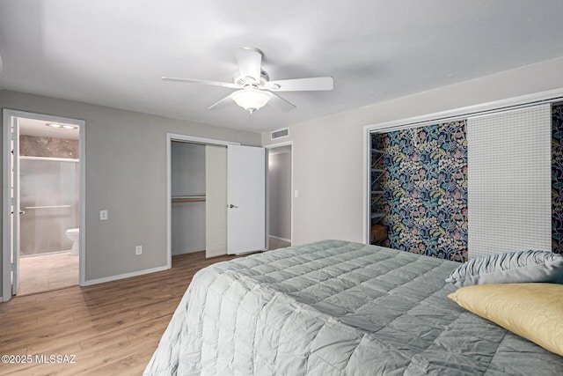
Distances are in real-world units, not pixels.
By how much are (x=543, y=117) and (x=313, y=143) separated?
2.60 m

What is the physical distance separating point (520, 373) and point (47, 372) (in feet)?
8.71

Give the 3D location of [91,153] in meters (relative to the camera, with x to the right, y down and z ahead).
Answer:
(-2.46, -0.45, 3.48)

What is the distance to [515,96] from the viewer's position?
238cm

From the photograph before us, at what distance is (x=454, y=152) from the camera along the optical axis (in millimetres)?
3705

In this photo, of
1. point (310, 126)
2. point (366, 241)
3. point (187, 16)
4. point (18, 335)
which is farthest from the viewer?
point (310, 126)

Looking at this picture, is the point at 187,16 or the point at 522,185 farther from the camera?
the point at 522,185

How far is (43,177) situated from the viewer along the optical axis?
5070 mm

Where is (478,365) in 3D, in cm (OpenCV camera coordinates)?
(62, 56, 84)

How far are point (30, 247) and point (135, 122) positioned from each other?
3.36 m

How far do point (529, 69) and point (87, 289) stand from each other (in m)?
5.20

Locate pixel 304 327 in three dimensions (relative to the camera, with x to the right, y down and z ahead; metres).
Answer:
(0.10, 0.57, 1.11)

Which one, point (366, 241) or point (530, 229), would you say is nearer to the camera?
point (530, 229)

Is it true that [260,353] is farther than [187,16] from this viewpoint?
No

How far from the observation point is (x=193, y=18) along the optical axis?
5.55ft

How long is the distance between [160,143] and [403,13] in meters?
3.55

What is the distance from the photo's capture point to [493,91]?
252cm

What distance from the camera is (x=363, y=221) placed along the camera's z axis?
3.54 meters

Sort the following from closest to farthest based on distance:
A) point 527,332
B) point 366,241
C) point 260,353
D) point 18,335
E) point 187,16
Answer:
1. point 527,332
2. point 260,353
3. point 187,16
4. point 18,335
5. point 366,241

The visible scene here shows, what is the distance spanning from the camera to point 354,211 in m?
3.67

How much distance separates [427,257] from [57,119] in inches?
168

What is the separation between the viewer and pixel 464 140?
3.61 metres

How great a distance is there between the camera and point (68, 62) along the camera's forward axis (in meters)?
2.30
